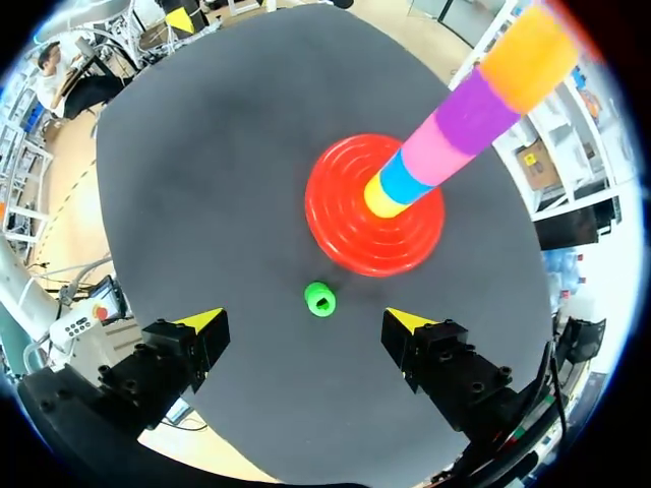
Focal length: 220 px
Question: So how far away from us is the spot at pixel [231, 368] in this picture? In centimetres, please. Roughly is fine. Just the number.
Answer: 21

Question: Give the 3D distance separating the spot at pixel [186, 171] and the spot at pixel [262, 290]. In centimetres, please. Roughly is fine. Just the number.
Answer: 19

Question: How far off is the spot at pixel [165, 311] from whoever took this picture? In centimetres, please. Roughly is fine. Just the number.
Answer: 22

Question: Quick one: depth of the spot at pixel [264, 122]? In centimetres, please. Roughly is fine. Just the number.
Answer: 26

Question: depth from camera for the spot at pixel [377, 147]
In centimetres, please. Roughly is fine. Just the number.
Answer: 23

